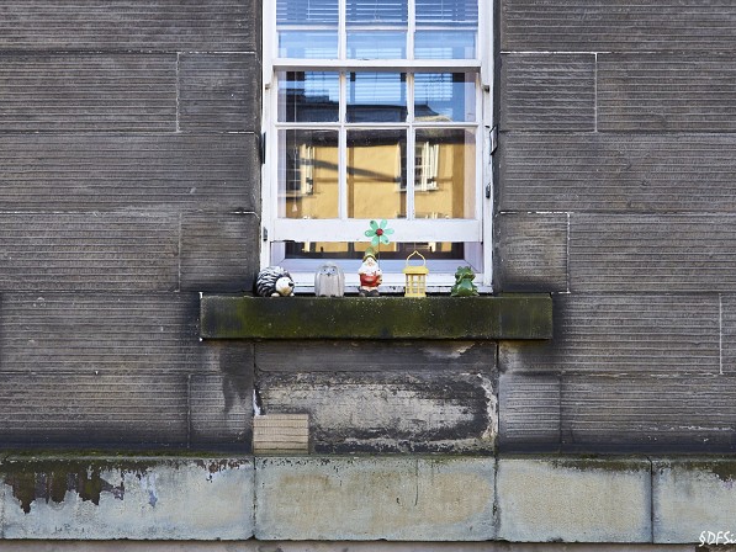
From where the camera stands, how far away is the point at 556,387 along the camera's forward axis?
16.8 feet

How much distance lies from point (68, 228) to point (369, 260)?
1.81m

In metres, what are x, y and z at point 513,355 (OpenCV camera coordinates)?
(0.86, 0.47, 5.14)

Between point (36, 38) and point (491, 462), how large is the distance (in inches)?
145

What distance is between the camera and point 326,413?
5.19 m

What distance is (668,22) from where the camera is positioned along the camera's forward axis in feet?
17.0

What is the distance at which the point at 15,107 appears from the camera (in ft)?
17.2

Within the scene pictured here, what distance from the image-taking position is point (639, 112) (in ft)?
17.0

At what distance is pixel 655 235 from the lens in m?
5.15

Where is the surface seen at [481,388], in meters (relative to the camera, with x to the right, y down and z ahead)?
(0.67, 0.67, 5.16)

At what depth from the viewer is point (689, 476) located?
4993 mm

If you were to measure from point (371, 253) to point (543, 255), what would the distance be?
1023 mm

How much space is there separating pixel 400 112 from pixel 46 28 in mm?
2200

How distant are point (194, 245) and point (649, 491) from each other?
302 centimetres

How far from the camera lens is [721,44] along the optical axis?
518 centimetres

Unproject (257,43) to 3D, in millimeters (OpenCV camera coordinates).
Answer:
(-670, -1403, 5251)

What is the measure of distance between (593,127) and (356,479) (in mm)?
2511

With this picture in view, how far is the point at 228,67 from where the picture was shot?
5202 millimetres
